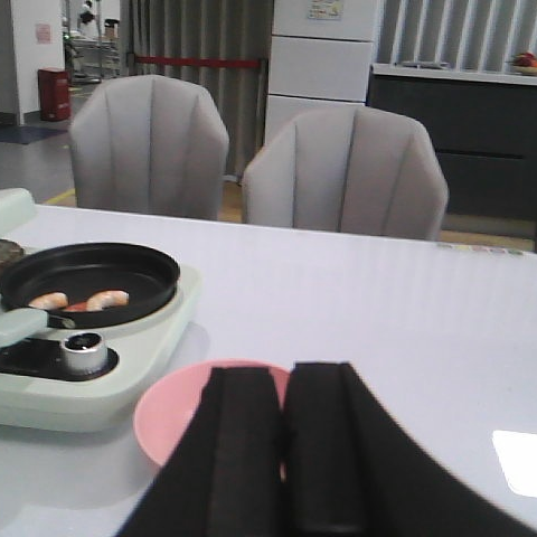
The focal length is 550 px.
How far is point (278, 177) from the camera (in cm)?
134.0
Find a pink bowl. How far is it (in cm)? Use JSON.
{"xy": [166, 407], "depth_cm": 38.9}
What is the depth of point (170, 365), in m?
0.53
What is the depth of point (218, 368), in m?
0.11
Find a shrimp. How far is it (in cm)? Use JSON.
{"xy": [106, 299], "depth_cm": 50.9}
